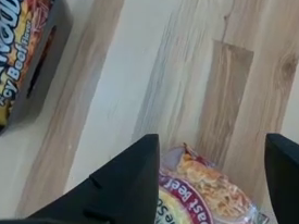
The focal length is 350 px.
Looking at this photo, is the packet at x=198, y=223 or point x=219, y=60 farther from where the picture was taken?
Point x=219, y=60.
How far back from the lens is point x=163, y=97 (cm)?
Around 32.8 cm.
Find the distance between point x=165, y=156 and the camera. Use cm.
Around 30.4 cm.
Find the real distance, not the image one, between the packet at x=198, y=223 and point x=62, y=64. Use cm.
Around 18.4 cm.
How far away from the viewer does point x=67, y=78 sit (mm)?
Around 329 mm.
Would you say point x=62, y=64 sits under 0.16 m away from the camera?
Nope.
